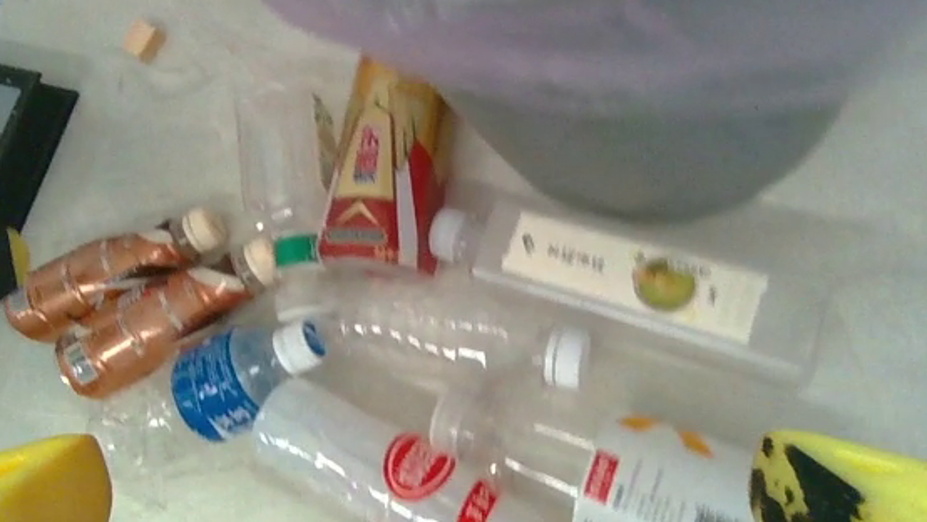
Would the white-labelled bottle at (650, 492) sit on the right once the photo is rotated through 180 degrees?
no
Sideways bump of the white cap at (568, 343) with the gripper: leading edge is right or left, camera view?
right
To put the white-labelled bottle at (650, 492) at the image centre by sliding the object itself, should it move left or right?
left
